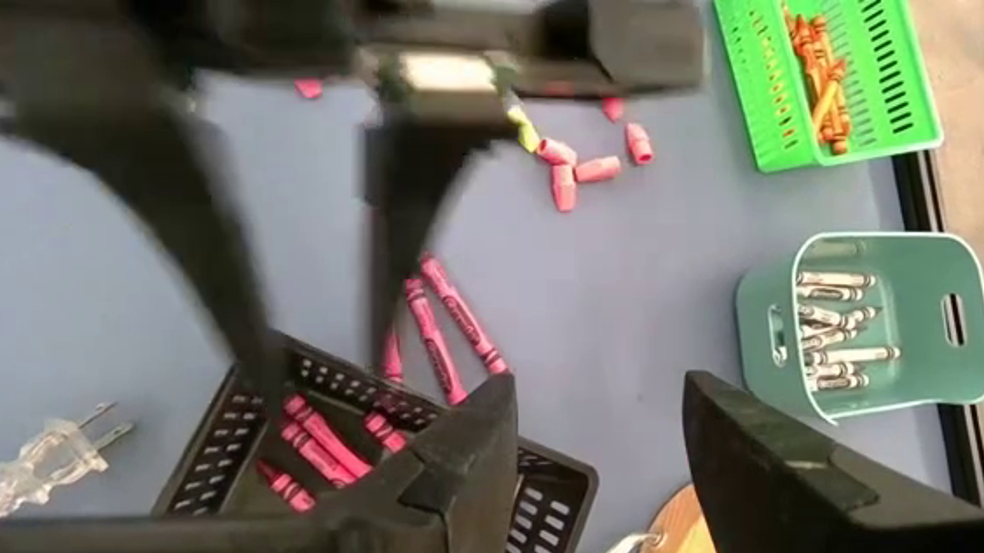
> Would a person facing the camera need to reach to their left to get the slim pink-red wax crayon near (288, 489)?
no
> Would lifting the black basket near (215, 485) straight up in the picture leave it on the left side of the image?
yes
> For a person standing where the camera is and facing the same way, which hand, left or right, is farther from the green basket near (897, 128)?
left
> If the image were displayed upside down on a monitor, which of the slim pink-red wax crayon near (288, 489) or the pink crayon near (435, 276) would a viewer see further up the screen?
the slim pink-red wax crayon
